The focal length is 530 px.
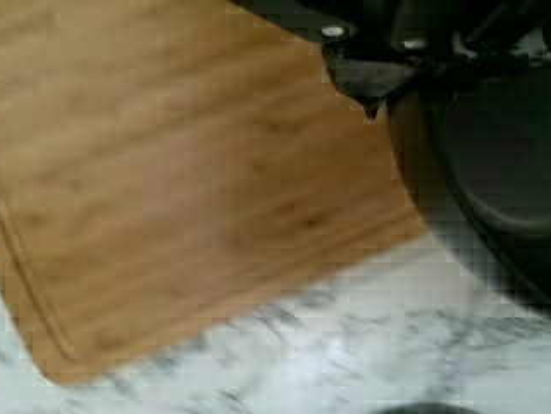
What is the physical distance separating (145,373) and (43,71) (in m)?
0.220

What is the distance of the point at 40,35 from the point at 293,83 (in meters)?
0.186

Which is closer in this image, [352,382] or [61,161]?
[352,382]

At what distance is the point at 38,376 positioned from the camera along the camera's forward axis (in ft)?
1.145

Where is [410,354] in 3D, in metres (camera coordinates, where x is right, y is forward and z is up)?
(0.087, 0.342, -0.095)

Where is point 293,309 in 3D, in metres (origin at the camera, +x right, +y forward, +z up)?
(0.012, 0.351, -0.068)

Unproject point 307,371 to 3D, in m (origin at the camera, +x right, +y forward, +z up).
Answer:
(0.021, 0.343, -0.106)

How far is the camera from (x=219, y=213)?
13.79 inches

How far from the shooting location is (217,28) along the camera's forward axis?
1.254 ft

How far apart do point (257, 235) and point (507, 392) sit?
0.617ft

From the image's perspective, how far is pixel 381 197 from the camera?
1.141 feet

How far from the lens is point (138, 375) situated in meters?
0.348

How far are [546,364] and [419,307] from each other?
0.088 metres

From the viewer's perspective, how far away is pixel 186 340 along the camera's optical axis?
35.0cm

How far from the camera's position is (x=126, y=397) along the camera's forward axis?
345 mm

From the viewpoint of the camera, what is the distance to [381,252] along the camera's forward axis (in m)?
0.346

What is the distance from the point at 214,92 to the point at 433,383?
0.242 m

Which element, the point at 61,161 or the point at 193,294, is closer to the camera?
the point at 193,294

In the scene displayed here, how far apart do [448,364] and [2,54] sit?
0.374 m

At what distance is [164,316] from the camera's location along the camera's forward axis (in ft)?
1.115
